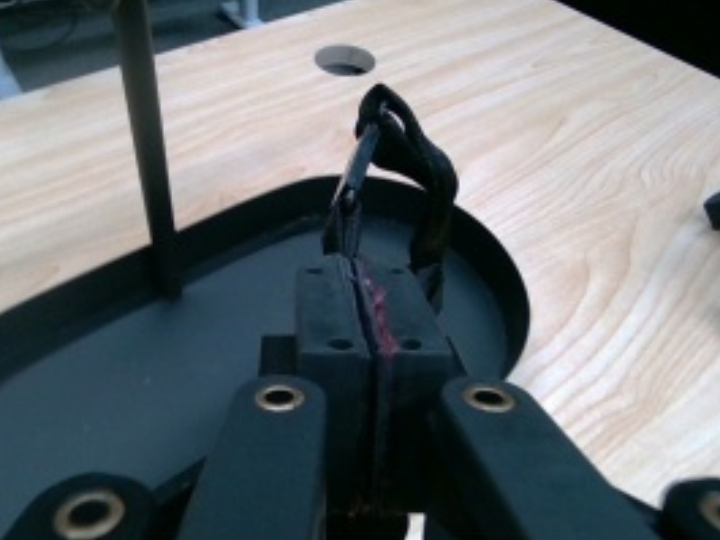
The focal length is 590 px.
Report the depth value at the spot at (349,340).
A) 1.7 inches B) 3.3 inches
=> B
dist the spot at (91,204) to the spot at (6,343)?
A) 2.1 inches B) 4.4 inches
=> B
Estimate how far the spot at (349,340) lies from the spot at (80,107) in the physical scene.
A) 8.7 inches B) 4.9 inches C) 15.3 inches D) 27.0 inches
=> C
